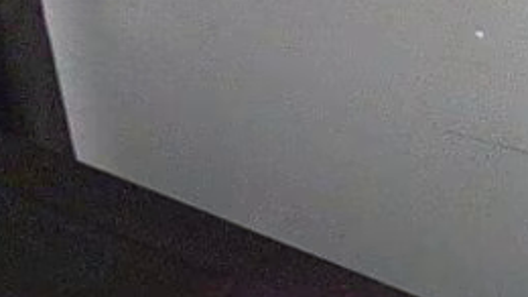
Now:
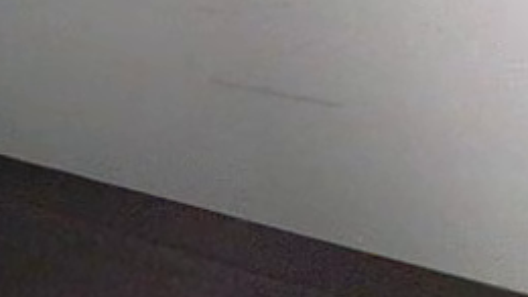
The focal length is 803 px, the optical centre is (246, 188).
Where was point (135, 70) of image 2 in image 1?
[367, 112]
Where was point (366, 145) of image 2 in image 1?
out of view
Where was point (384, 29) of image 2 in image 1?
out of view
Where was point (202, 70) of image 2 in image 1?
[440, 118]
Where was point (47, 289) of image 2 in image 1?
out of view
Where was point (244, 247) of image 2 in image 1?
out of view
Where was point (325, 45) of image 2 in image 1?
out of view
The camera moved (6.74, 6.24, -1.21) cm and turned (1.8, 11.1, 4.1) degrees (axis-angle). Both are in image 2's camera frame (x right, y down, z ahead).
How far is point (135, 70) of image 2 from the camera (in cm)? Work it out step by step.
Match in image 1: (367, 112)
Lens distortion: small
Corrected for the turn = (367, 112) rotated by (-1.8, -11.1, -4.1) degrees = (206, 135)
Shift in x = 206 - 135 = 71 px
Pixels from centre = 206 - 246 = -40 px
Depth = (focal length * move right - pixels from centre * move ahead) / shift = (803 * 6.74 - (-40) * (-1.21)) / 71 = (5412.22 - 48.4) / 71 = 5363.82 / 71 = 75.5 cm
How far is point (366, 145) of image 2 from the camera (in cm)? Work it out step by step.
Match in image 1: out of view, so can't triangulate
Depth ~ 70.1 cm
